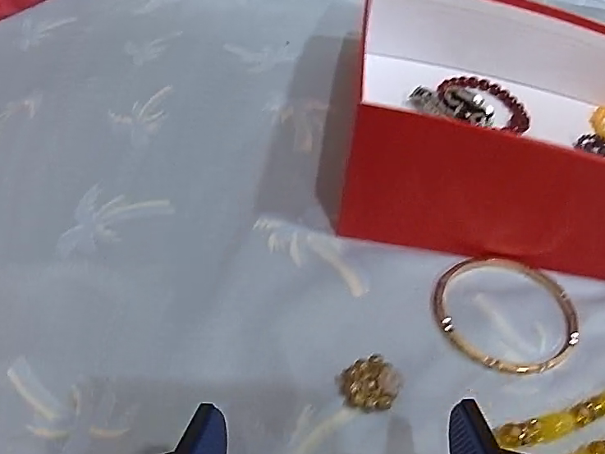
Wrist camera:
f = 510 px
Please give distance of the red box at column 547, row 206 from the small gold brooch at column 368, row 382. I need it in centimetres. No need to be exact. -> 10 centimetres
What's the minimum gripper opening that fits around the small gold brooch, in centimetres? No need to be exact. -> Close to 2 centimetres.
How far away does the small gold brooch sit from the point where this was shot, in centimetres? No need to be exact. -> Depth: 16 centimetres.
